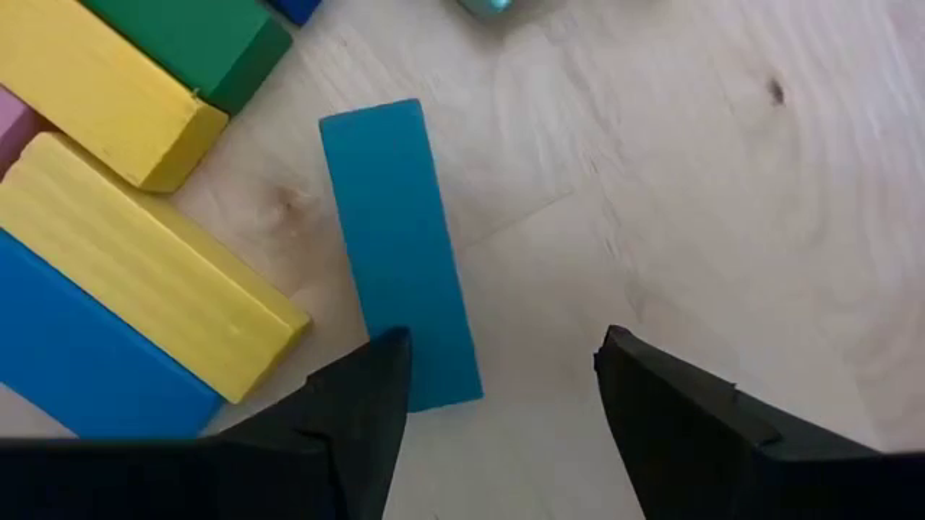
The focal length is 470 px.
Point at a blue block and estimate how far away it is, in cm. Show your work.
Pixel: (81, 366)
Edge pixels: (42, 408), (113, 314)
Size in pixels = sqrt((113 - 42)^2 + (408 - 314)^2) = 118 px
Real size: about 2.9 cm
Distance = focal length * real size / size in pixels = 470 * 2.9 / 118 = 11.6 cm
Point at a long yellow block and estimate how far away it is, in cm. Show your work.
Pixel: (107, 231)
Edge pixels: (18, 164), (276, 361)
Size in pixels = sqrt((276 - 18)^2 + (361 - 164)^2) = 325 px
Real size: about 7.4 cm
Distance = focal length * real size / size in pixels = 470 * 7.4 / 325 = 10.7 cm
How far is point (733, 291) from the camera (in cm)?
12.7
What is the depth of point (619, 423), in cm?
9.4
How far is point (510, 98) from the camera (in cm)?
12.2
